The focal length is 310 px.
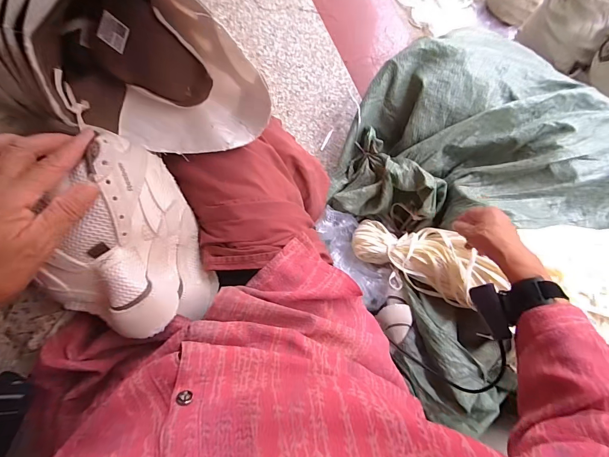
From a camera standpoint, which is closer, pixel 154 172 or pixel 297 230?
pixel 154 172

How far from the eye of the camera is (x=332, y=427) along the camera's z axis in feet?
0.631

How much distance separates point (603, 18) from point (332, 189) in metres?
0.738

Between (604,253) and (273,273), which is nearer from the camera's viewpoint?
(273,273)

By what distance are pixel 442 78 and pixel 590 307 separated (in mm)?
500

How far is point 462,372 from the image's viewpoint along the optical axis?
1.786 ft

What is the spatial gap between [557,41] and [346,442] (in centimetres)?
108.2

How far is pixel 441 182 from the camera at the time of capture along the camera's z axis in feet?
2.150

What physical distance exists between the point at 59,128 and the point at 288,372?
303 millimetres

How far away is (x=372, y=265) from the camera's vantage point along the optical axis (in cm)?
71.0

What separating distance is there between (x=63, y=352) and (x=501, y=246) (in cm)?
51.9

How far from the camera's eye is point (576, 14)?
740mm

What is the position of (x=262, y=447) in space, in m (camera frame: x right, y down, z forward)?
(-0.025, 0.131, 0.187)

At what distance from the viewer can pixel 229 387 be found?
0.810ft

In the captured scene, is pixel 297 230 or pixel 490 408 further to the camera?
pixel 490 408

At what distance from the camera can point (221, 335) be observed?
0.930 feet

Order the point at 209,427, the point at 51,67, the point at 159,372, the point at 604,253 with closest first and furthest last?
the point at 209,427, the point at 159,372, the point at 51,67, the point at 604,253

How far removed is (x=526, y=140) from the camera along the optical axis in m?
0.618

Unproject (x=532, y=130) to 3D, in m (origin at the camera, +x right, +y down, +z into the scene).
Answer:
(0.443, -0.190, 0.608)

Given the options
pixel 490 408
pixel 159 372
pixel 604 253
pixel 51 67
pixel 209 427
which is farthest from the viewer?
pixel 604 253

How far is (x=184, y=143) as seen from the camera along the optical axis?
1.131 ft

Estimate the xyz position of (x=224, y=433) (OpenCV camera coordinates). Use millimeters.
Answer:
(-48, 123, 189)

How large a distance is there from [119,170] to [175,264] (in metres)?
0.110
